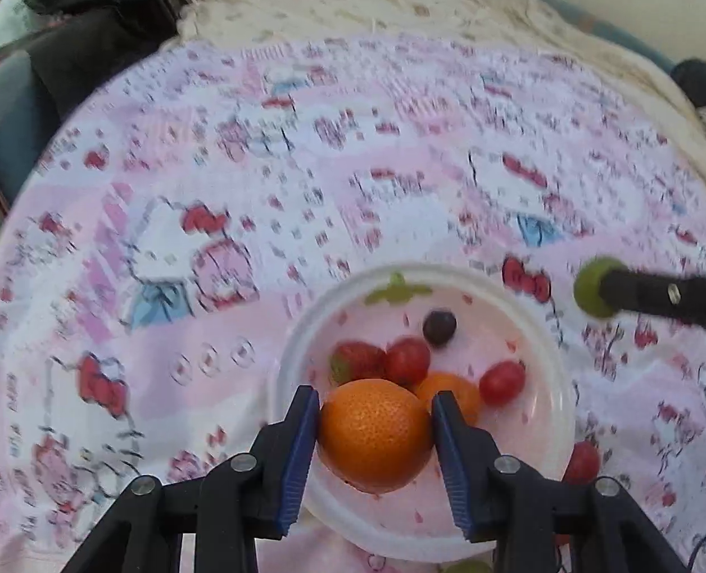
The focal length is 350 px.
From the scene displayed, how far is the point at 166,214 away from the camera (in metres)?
0.267

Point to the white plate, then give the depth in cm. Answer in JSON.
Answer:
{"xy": [551, 445], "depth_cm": 18.2}

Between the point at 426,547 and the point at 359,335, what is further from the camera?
the point at 359,335

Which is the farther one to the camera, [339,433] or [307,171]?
[307,171]

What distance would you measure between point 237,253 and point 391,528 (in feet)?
0.682

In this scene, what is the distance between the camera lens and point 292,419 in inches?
3.76

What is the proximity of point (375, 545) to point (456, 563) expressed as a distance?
0.186ft

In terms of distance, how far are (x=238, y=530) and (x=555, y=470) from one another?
0.200m

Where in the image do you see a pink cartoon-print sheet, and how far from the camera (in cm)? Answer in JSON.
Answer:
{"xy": [258, 203], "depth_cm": 28.2}

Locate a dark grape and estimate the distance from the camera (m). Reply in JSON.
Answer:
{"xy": [439, 328], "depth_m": 0.229}

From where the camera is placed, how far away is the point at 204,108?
36.5 cm

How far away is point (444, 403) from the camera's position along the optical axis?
4.06 inches

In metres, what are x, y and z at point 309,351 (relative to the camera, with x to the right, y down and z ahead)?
(-0.027, 0.040, 0.212)

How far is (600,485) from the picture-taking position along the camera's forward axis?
56 mm

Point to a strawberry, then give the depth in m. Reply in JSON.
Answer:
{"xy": [354, 359], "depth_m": 0.198}

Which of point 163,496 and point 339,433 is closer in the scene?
point 163,496

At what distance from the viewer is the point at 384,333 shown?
0.236m

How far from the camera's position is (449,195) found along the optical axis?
0.302 m

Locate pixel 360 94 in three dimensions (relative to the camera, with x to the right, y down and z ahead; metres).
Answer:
(0.007, -0.252, 0.403)

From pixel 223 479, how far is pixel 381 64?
0.574 m

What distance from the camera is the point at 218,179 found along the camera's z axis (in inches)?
11.65

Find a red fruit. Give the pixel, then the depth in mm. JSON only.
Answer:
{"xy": [583, 462], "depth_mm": 166}

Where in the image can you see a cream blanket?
(400, 0)
